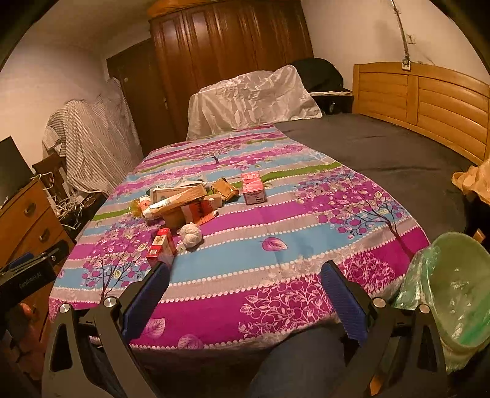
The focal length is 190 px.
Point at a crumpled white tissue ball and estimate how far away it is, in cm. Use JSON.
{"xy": [190, 234], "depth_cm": 37.6}
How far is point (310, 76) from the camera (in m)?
1.511
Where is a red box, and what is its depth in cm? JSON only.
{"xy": [161, 246], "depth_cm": 31.3}
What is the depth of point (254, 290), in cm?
28.0
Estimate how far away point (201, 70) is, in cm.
175.3
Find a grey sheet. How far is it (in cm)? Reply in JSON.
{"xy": [383, 147], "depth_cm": 70.7}
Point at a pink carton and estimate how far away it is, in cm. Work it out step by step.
Pixel: (253, 187)
Opposite edges: (242, 190), (263, 186)
Span in pixels = sqrt((263 - 242)^2 + (190 - 186)^2) = 21 px
Real span ≈ 5.7 cm
Distance = focal length * real span / span in pixels = 190 * 5.7 / 21 = 51.6 cm
